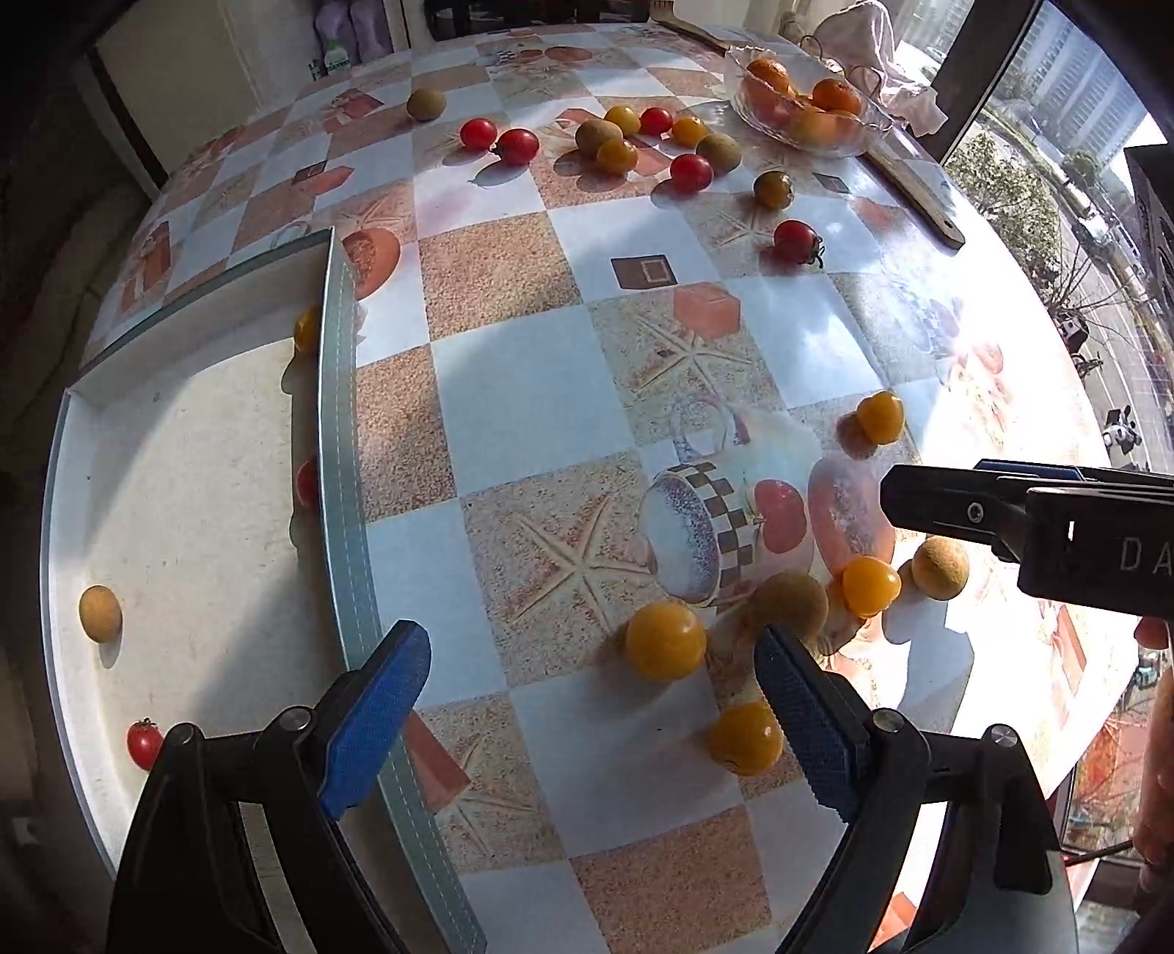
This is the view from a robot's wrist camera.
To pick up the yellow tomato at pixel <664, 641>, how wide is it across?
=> Roughly 2.5cm
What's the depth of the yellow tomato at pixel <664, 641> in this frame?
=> Roughly 12.2cm
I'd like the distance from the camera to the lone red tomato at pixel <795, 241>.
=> Roughly 17.1cm
